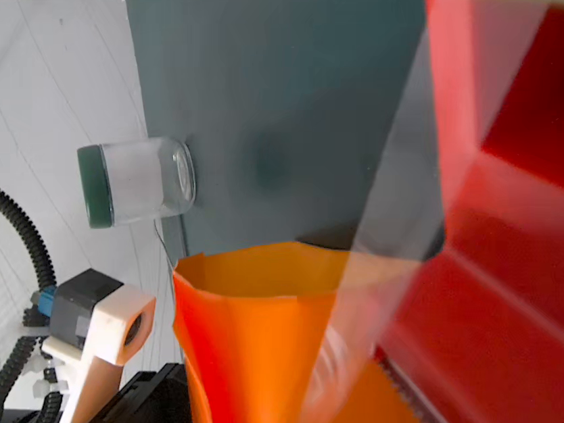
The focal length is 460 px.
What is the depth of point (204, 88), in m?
0.410
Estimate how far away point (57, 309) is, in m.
0.246
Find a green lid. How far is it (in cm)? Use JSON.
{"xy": [96, 188], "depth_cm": 46.3}
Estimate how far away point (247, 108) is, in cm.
32.0
